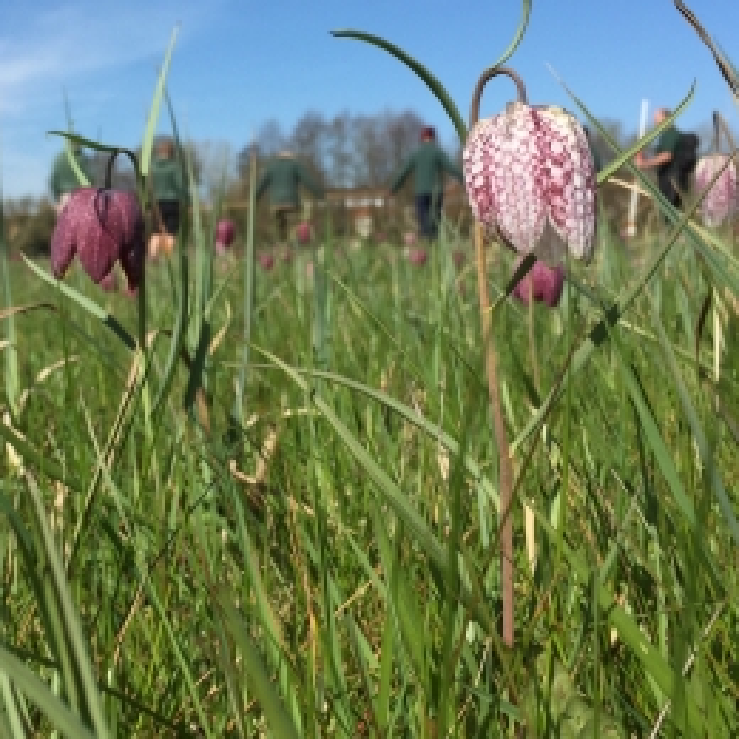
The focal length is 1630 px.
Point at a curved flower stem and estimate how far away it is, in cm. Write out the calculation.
Position in the image: (495, 402)
Opposite edges: (484, 78), (507, 646)
Size in the image = √((507 − 484)² + (646 − 78)²) = 568 px
Actual size ≈ 14.3 cm
Distance from the camera = focal length × actual size ÷ size in the image = 1630 × 14.3 ÷ 568 = 41.0 cm
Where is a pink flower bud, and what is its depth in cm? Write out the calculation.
Position in the image: (532, 180)
Opposite edges: (504, 112), (564, 257)
Size in the image = √((564 − 504)² + (257 − 112)²) = 157 px
Actual size ≈ 4.3 cm
Distance from the camera = focal length × actual size ÷ size in the image = 1630 × 4.3 ÷ 157 = 44.6 cm
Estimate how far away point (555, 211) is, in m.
0.45
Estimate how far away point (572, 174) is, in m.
0.44
